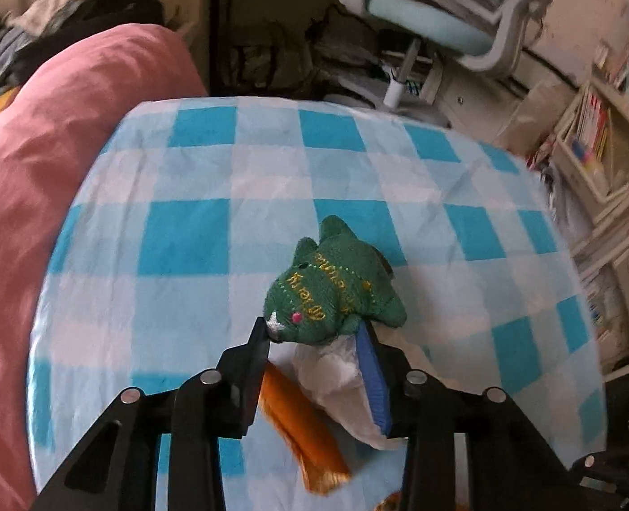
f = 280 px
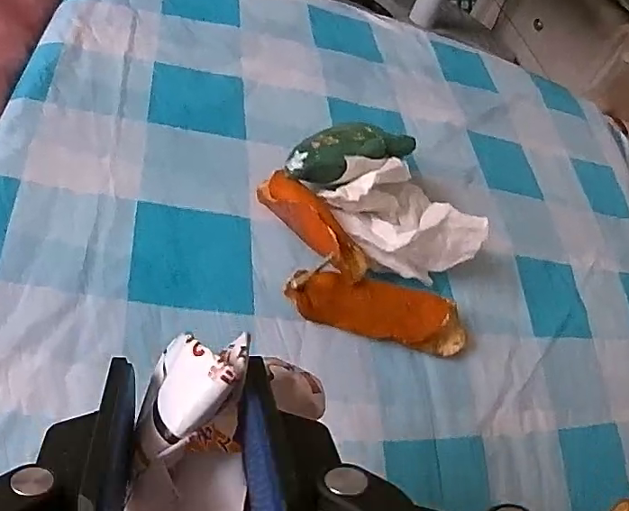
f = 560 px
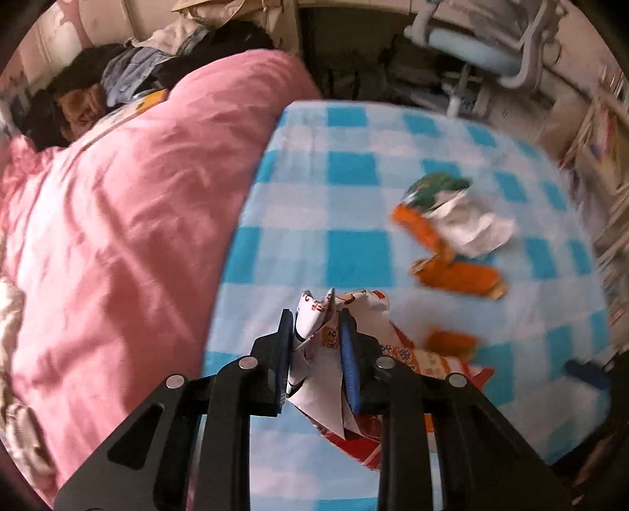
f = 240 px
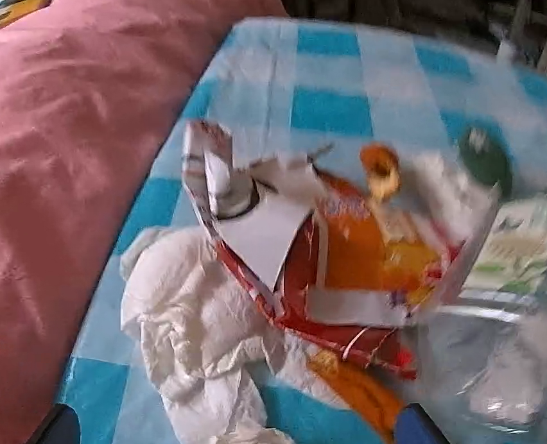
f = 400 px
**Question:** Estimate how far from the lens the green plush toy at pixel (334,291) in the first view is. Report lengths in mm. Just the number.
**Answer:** 112

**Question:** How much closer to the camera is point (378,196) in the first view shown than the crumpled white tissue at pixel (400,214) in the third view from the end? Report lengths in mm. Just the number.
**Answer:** 73

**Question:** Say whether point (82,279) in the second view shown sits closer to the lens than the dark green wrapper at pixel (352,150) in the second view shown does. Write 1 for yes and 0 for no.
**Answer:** 1

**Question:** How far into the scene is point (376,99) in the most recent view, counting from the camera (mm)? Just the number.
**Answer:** 283

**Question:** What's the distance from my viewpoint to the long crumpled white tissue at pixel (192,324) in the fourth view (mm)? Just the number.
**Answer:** 156

